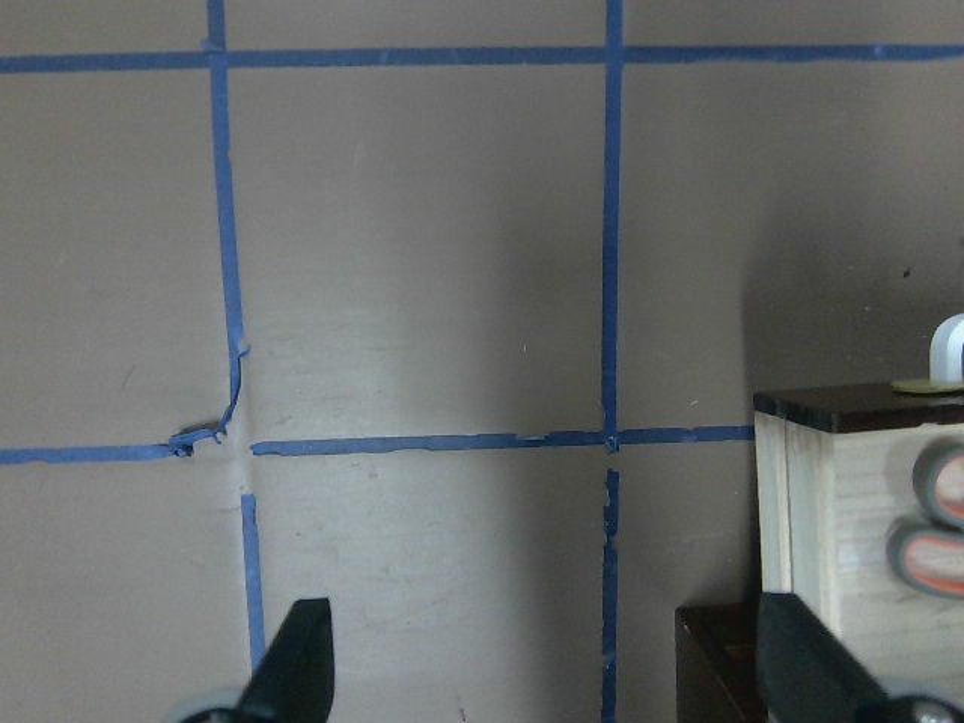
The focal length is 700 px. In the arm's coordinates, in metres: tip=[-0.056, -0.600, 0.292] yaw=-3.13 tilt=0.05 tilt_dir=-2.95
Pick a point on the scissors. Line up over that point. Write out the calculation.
Scissors: at (925, 550)
Spot straight below the gripper: (486, 404)
Gap right in the picture ≈ 0.221 m
Gap up in the picture ≈ -0.064 m
Picture right, in the arm's axes = (cos(yaw), sin(yaw)) = (cos(-3.13), sin(-3.13)) = (-1.000, -0.012)
Picture up, in the arm's axes = (-sin(yaw), cos(yaw)) = (0.012, -1.000)
Move = gap right × picture right + gap up × picture up = 0.221 × (-1.000, -0.012) + (-0.064) × (0.012, -1.000) = (-0.222, 0.061) m
New position = tip + move = (-0.056, -0.600) + (-0.222, 0.061) = (-0.278, -0.539) m
Length of the move = √((-0.222)² + 0.061²) = 0.230 m
Lined up before moving (within 0.02 m)? 0.230 ≥ 0.02, so no
